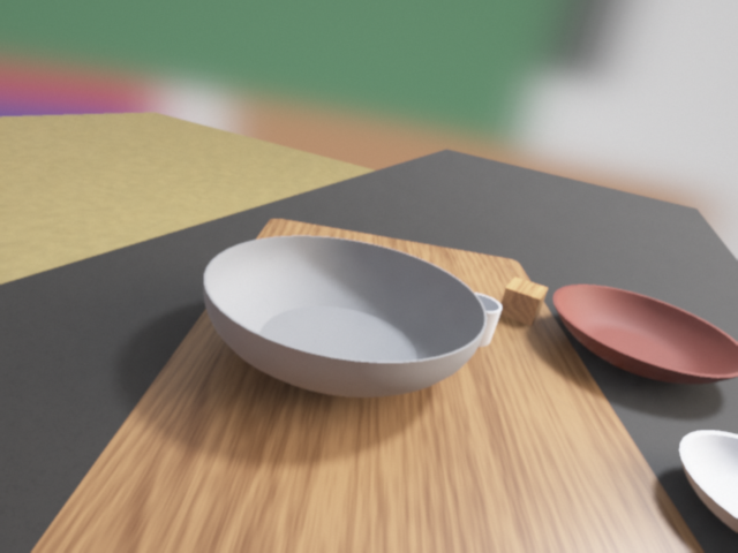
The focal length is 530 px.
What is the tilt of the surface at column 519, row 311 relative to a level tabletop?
90 degrees

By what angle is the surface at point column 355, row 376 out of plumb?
8 degrees

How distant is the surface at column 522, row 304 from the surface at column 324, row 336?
18.0 cm

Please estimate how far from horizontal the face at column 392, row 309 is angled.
30 degrees

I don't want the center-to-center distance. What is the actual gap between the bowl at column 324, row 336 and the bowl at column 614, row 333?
8.6 cm

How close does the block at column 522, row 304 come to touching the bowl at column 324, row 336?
7.9 cm

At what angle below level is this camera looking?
23 degrees

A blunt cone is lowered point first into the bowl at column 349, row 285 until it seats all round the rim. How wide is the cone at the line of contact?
17.3 cm

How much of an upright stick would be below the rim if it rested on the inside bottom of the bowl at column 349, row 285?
4.3 cm

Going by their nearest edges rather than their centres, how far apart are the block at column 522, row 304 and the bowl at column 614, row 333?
0.8 cm

